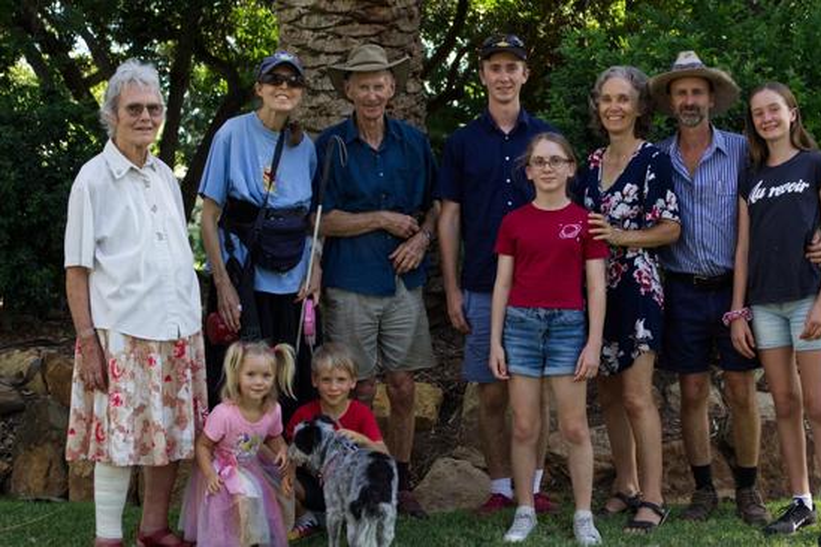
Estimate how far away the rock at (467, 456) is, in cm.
696.9
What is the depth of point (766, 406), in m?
7.021
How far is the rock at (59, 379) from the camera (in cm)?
773.8
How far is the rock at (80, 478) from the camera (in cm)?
705.5
